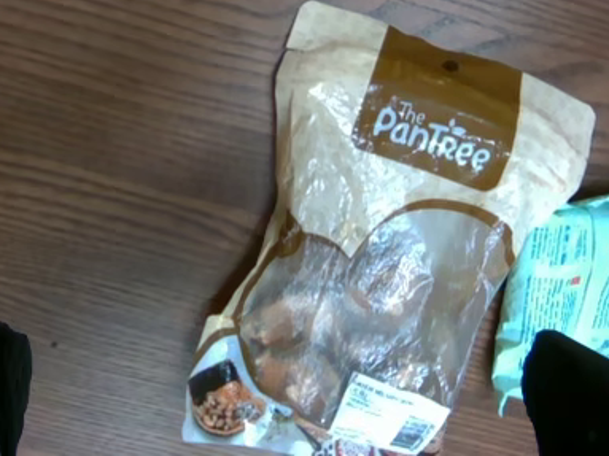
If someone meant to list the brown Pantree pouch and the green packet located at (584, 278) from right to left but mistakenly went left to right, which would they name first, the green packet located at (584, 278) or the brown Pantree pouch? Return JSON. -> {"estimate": "the brown Pantree pouch"}
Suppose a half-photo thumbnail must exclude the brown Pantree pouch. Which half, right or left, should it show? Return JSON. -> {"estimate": "left"}
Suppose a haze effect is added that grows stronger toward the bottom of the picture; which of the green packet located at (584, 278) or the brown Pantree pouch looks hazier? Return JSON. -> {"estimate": "the green packet"}
